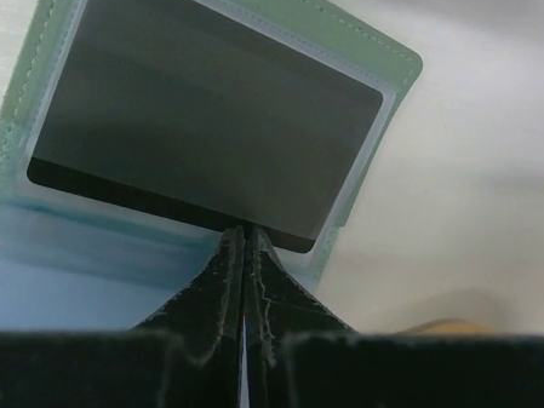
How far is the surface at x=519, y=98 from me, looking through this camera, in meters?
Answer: Approximately 0.191 meters
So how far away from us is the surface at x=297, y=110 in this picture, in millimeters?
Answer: Approximately 149 millimeters
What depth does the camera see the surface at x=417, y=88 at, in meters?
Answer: Approximately 0.169 meters
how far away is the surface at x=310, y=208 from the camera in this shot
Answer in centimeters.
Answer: Approximately 16.3 centimeters
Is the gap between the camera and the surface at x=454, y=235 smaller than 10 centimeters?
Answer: No
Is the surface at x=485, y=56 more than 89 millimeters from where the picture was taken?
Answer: Yes
